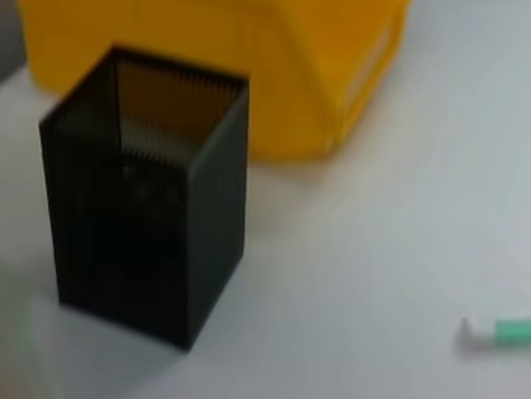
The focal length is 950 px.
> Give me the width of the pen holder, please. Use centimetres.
9.0
